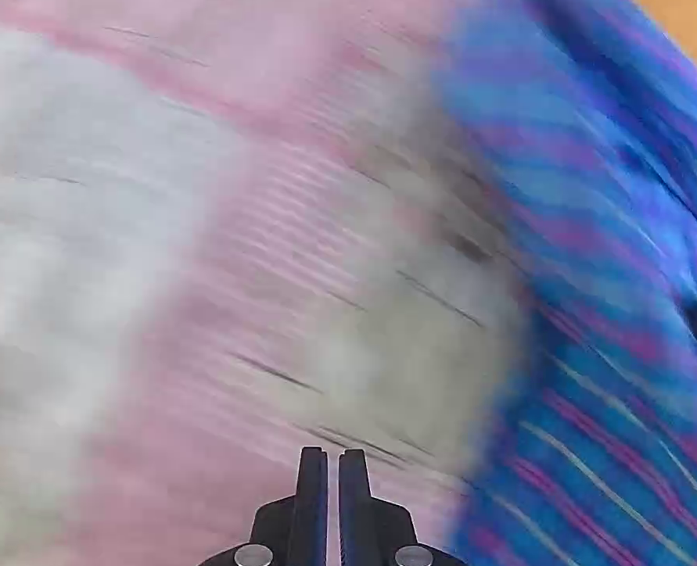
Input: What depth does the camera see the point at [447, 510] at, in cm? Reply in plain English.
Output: Approximately 14.4 centimeters.
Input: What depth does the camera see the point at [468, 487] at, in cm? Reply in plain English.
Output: Approximately 14.8 centimeters.
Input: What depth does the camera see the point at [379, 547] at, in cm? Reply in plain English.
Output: Approximately 7.8 centimeters.
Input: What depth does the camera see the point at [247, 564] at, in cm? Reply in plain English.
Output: Approximately 7.0 centimeters.
